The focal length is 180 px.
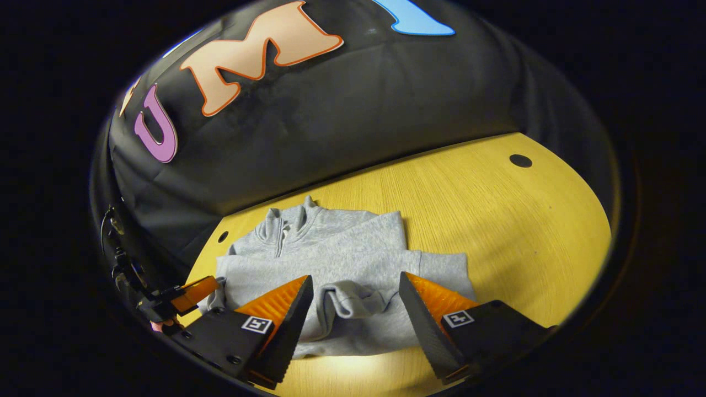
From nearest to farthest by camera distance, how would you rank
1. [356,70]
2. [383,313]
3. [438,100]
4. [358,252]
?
[383,313] → [358,252] → [356,70] → [438,100]

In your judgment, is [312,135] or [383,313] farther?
[312,135]

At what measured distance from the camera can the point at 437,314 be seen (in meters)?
0.076

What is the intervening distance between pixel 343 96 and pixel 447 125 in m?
0.244

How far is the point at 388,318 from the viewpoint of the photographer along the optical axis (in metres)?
0.146

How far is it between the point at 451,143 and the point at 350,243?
36.3cm

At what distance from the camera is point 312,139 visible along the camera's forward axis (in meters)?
0.366

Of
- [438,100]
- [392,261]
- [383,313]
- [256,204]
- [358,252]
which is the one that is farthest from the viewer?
[256,204]

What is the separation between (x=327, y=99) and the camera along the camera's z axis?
0.307 metres

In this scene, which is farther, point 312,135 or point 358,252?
point 312,135

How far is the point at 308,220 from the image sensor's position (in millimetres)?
333

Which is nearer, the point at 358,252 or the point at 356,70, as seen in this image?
the point at 358,252

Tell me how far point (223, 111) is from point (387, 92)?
0.384m

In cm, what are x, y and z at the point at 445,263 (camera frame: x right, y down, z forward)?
(11.0, 8.1, 18.0)

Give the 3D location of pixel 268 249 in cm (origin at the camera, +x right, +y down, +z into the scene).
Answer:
(-16.7, 10.3, 31.1)

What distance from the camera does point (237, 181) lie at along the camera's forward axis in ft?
1.410

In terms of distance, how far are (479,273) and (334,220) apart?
238 mm

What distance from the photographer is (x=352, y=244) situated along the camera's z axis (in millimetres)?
237

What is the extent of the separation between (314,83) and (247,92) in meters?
0.160

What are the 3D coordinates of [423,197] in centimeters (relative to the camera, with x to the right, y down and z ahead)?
(12.0, -1.2, 28.7)

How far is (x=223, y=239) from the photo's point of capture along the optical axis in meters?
0.448

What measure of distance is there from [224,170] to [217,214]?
0.252 metres

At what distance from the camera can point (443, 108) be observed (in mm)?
305
